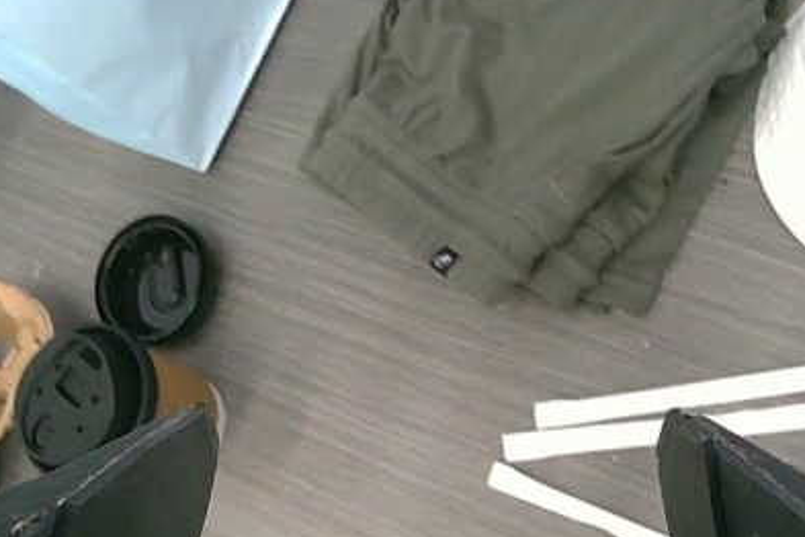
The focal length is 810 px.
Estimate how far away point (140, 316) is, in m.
0.54
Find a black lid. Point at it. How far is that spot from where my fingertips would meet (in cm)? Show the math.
Where the fingertips would meet: at (436, 430), depth: about 14.9 cm
Black lid: at (87, 390), depth: about 42.2 cm
Forward = object depth - fingertip depth = 42.2 - 14.9 = 27.3 cm
Right of the fingertips: about -19.0 cm
Down from the fingertips: about 1.2 cm
Distance = sqrt(forward^2 + right^2 + down^2) = sqrt(27.3^2 + (-19.0)^2 + 1.2^2) = 33.3 cm
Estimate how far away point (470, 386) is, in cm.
46.3
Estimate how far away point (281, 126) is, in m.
0.55
